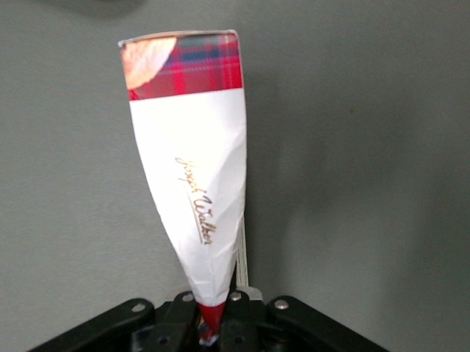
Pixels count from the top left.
1. How much is the width of the box? Round it. Reply in plain English.
The breadth of the box is about 3cm.
2. What's the depth to the box? Round it. Reply in plain English.
The depth of the box is 10cm.
3. Along whichever side is longest, how long is the box? Round it. Reply in plain English.
A ruler laid along the box would read about 10cm.
